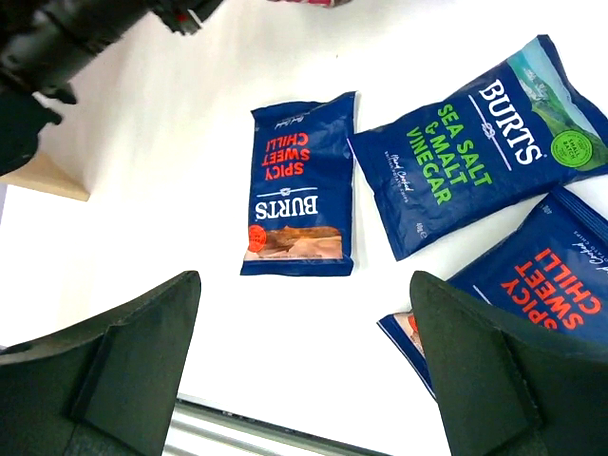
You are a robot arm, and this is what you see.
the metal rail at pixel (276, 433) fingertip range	30.7cm
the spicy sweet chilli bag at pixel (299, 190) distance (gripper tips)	24.3cm
